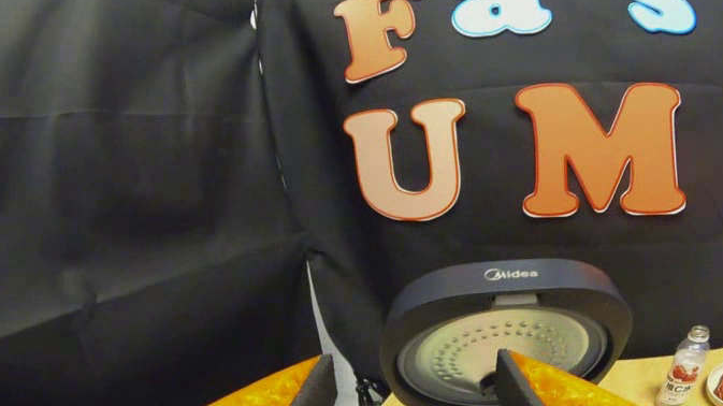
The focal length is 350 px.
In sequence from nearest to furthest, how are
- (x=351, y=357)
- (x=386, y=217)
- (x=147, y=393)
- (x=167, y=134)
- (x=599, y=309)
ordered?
(x=599, y=309)
(x=147, y=393)
(x=167, y=134)
(x=386, y=217)
(x=351, y=357)

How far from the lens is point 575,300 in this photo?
0.646ft

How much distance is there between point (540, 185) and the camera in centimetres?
63.6

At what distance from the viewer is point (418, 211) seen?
822 mm

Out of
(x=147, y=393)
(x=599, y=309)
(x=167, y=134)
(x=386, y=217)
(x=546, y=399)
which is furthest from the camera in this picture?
(x=386, y=217)

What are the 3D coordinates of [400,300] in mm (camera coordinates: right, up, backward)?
(29, -85, -254)

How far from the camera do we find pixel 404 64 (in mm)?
798

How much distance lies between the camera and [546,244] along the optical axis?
0.65 metres

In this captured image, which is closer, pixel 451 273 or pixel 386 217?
pixel 451 273

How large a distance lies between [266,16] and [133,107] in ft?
2.26

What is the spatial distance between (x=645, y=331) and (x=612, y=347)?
0.60 metres

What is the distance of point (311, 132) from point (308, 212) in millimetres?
278

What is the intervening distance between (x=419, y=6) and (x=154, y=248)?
89.8cm

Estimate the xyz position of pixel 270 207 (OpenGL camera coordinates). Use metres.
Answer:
(-0.271, -0.015, -0.990)

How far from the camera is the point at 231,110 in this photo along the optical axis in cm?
90.7

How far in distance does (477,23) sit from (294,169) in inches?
27.60

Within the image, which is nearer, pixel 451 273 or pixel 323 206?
pixel 451 273

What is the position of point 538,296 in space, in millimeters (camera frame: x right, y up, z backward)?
(121, -74, -206)

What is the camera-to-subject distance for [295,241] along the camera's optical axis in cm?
104.5

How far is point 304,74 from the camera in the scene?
1030 mm

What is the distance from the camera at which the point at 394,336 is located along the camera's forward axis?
0.25 meters

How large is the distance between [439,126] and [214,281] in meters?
0.67

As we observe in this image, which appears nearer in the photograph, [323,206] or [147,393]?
[147,393]
